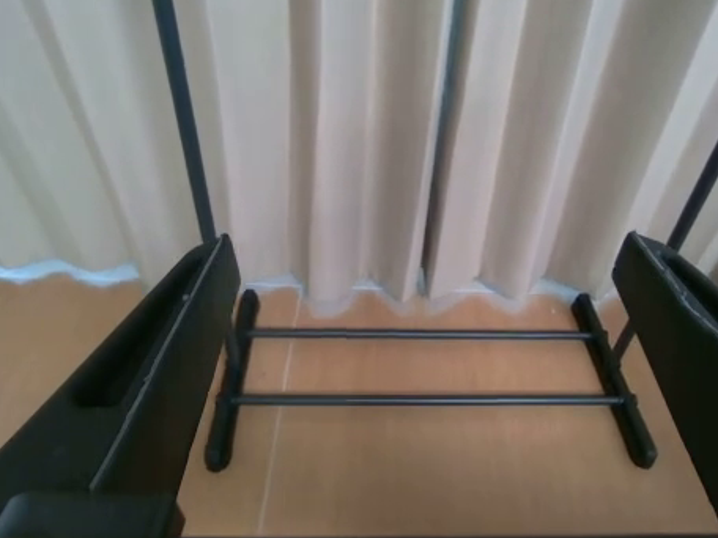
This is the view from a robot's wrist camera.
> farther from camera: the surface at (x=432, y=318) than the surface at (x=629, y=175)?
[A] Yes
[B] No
[A] Yes
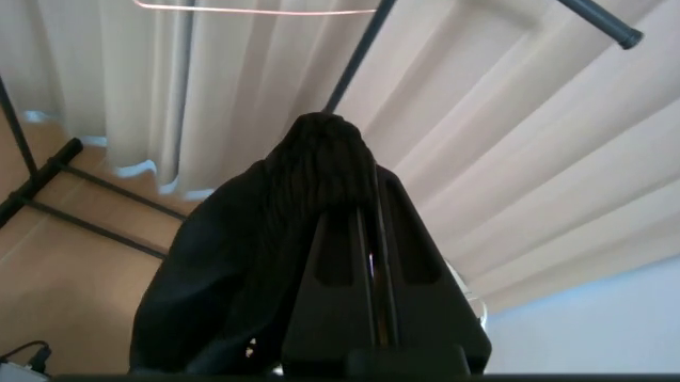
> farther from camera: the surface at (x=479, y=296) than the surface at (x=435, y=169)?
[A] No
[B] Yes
[B] Yes
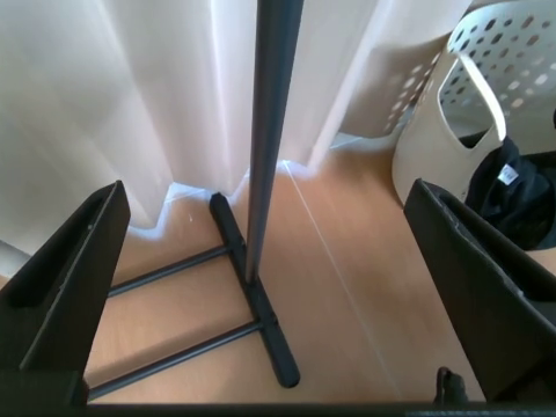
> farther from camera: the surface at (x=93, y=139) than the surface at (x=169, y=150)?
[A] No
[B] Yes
[A] No
